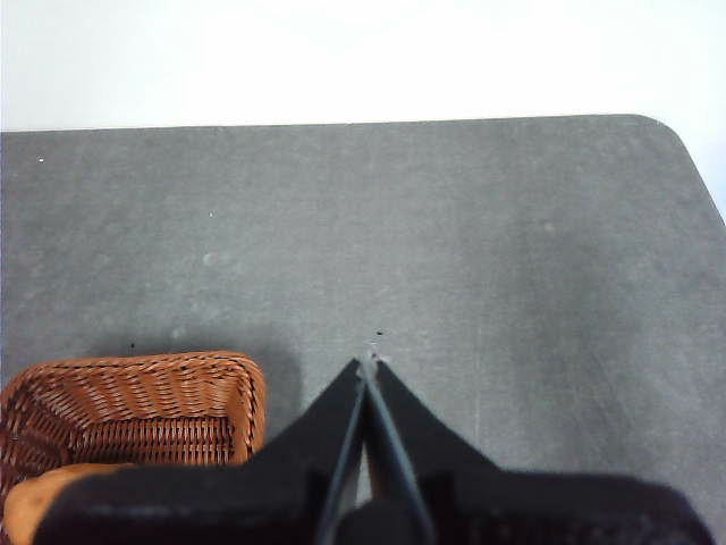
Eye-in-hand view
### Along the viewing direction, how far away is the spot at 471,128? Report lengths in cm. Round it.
64

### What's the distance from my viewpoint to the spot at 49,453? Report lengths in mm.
385

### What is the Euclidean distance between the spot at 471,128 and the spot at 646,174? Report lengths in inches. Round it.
8

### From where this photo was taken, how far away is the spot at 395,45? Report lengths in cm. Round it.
54

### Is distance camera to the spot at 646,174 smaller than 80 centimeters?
Yes

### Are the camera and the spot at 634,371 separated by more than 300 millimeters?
Yes

